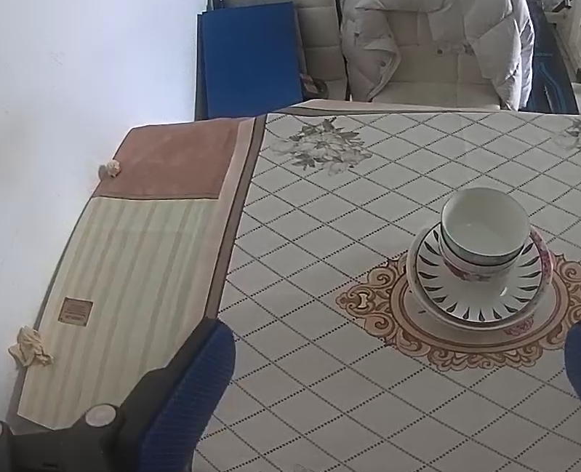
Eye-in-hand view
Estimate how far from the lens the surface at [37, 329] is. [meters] About 0.748 m
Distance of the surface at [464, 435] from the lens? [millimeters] About 493 mm
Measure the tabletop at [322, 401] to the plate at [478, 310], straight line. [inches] About 9.6 in
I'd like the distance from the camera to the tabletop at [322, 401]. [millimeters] About 569 mm
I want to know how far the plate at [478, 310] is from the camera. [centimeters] About 55.7 cm
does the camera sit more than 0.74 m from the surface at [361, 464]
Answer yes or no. No
